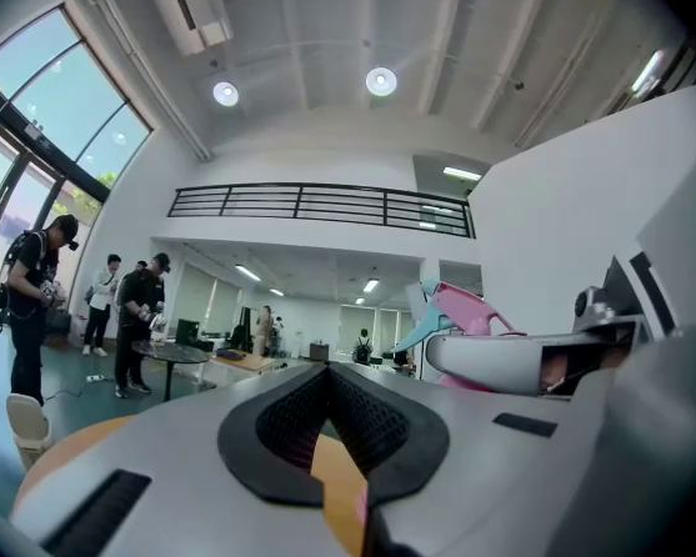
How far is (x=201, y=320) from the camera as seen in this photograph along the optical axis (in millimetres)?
3698

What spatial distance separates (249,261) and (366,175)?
273.0cm

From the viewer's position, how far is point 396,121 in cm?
292.4

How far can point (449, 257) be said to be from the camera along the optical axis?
88.39 inches

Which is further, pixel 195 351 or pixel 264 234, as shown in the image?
pixel 264 234

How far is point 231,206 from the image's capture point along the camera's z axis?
2510 millimetres

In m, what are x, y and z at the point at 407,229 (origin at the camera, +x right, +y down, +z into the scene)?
(0.764, -0.617, 2.314)

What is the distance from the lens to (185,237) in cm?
219.8

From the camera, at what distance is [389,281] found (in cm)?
379.5

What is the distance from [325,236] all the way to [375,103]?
315.4 cm

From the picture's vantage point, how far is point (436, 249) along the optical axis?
2.26 m

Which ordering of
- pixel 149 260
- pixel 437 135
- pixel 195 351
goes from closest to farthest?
1. pixel 195 351
2. pixel 149 260
3. pixel 437 135

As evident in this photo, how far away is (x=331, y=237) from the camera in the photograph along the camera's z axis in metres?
2.25

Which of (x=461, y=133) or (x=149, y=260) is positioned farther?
(x=461, y=133)

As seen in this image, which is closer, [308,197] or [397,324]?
[308,197]

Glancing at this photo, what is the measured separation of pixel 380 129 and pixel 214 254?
4.12 meters

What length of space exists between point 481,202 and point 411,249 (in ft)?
4.06

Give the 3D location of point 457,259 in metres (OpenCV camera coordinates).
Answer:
(1.394, -0.236, 2.247)

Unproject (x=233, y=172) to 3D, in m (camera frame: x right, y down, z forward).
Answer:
(-2.051, -1.933, 2.763)

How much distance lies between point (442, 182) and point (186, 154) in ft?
17.92

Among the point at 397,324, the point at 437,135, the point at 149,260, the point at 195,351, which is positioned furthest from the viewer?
the point at 397,324

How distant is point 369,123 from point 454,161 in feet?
5.66

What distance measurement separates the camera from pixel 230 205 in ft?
8.34
